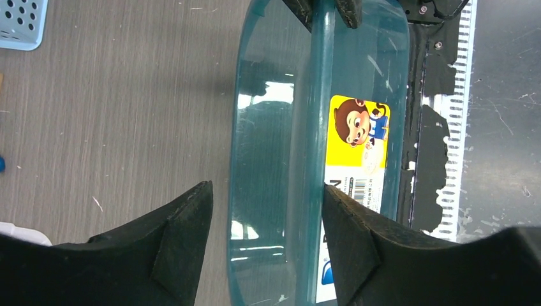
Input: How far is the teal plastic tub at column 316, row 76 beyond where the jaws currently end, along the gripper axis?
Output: About 4.4 cm, forward only.
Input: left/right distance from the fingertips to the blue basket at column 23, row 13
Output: Close to 32.5 cm left.
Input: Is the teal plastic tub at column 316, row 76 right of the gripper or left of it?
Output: Should be right.
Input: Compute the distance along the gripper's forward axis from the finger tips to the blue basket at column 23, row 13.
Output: Roughly 29.5 cm.
